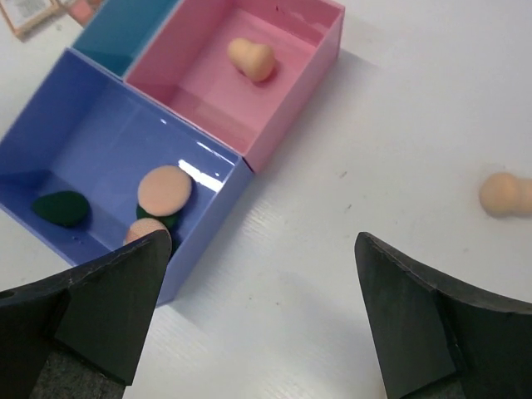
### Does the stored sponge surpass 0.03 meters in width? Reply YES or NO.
YES

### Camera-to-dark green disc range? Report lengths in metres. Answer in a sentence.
The dark green disc lies at roughly 0.35 meters from the camera.

